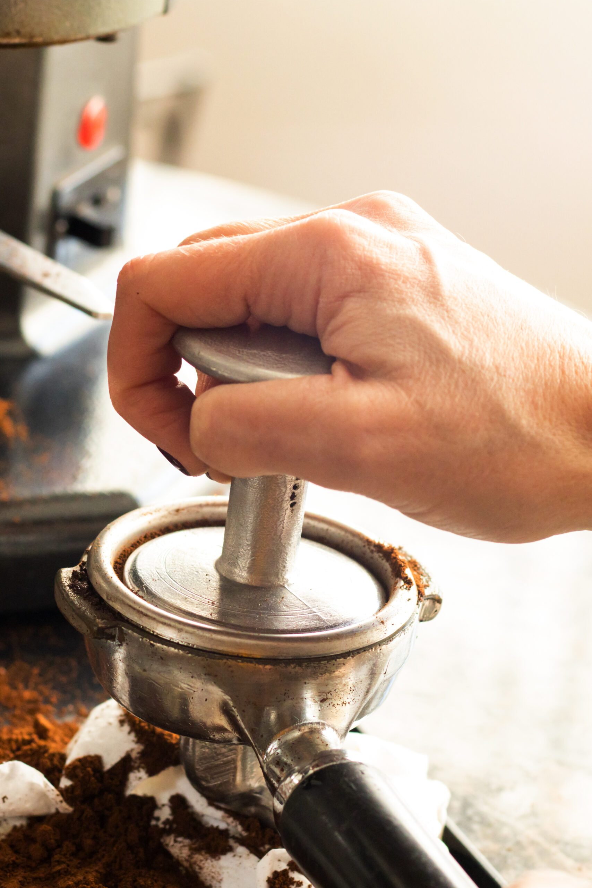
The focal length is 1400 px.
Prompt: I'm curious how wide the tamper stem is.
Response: 1.6 centimetres

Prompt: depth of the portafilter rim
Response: 27.4 centimetres

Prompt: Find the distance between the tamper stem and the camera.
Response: 29.6 centimetres

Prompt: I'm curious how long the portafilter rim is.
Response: 6.9 centimetres

